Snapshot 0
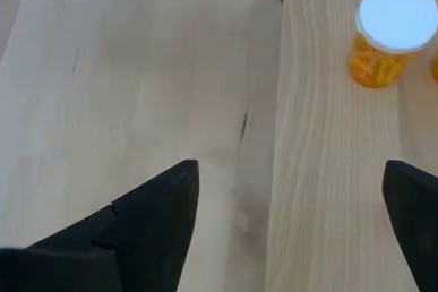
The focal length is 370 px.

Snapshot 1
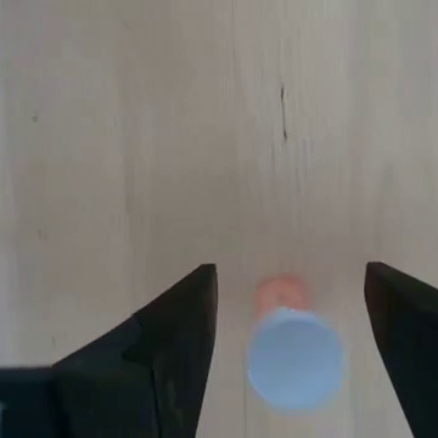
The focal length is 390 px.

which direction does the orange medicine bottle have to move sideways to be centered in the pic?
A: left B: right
A: left
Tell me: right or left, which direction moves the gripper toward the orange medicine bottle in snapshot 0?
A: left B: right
B: right
